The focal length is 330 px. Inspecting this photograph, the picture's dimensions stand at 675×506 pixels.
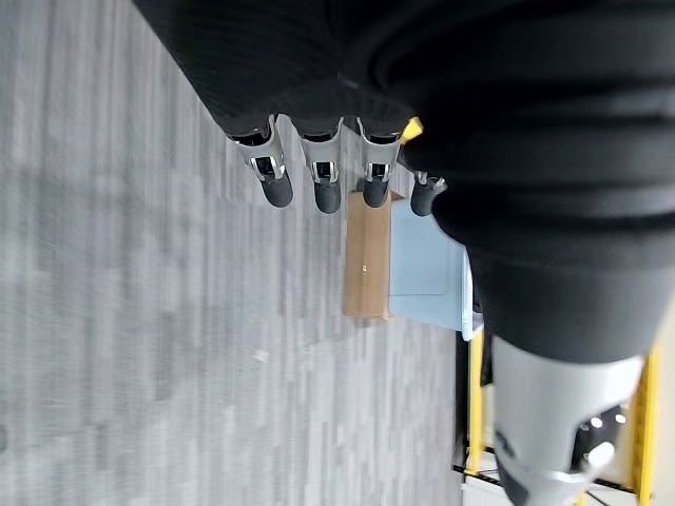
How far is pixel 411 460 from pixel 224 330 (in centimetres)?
134.2

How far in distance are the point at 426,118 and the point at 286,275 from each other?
2.356 ft

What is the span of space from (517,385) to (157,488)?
2.249ft

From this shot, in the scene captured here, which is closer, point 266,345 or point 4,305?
point 4,305

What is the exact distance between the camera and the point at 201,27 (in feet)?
0.21

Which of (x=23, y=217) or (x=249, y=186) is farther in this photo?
(x=249, y=186)

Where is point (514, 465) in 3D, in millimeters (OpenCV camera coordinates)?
(41, 47, 80)

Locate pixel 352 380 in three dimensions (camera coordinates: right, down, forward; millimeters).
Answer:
(25, 346, 1054)

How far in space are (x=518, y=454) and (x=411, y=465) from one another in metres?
1.76

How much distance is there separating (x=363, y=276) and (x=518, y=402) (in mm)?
850

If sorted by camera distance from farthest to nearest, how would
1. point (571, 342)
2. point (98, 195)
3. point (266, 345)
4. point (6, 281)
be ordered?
1. point (266, 345)
2. point (98, 195)
3. point (6, 281)
4. point (571, 342)

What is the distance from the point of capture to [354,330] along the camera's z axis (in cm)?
103.5

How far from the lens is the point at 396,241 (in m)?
0.88

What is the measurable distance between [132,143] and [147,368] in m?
0.34

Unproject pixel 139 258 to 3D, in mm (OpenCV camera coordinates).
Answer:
(-310, -20, 502)

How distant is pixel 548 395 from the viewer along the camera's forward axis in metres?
0.07

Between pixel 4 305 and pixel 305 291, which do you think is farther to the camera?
pixel 305 291

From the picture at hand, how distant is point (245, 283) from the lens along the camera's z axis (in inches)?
26.19

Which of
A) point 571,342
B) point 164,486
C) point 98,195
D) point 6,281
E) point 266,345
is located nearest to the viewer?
point 571,342

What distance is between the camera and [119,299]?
1.591 feet

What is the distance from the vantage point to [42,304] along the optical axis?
415 millimetres

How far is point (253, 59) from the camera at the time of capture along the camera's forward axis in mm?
68

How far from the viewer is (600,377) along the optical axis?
0.06 m
